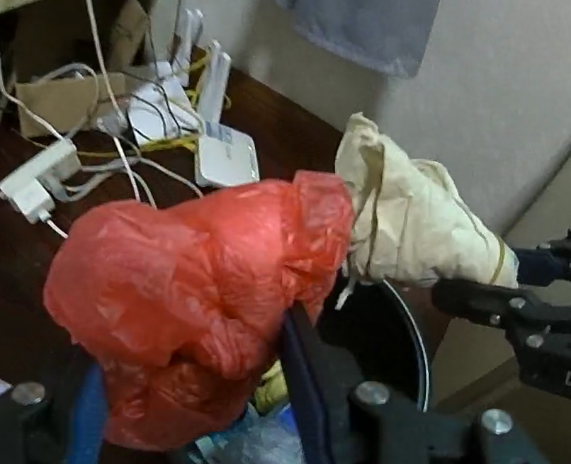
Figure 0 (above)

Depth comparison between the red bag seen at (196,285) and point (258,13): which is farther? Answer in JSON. {"result": "point (258,13)"}
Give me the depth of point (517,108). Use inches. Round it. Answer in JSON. {"result_in": 23}
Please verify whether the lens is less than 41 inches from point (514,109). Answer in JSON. {"result": true}
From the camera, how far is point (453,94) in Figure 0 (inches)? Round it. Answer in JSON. {"result_in": 25}
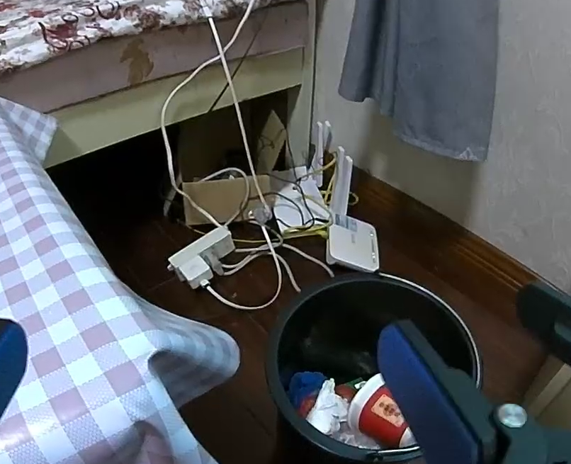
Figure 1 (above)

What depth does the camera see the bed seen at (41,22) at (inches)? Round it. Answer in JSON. {"result_in": 21}
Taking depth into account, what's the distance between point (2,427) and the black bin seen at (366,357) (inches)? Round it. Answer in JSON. {"result_in": 21}
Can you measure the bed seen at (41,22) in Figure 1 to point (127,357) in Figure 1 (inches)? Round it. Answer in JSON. {"result_in": 23}
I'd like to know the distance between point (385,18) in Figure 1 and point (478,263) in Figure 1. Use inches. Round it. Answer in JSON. {"result_in": 21}
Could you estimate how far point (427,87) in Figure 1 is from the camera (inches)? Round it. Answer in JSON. {"result_in": 24}
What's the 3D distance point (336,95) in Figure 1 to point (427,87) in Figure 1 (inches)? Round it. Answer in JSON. {"result_in": 17}
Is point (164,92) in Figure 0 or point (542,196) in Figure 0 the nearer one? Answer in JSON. {"result": "point (542,196) in Figure 0"}
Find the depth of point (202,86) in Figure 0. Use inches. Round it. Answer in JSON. {"result_in": 31}
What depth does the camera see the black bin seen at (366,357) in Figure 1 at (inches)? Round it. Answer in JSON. {"result_in": 24}
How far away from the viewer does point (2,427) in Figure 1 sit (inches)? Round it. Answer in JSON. {"result_in": 6}
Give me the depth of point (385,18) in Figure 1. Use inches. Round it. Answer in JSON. {"result_in": 26}
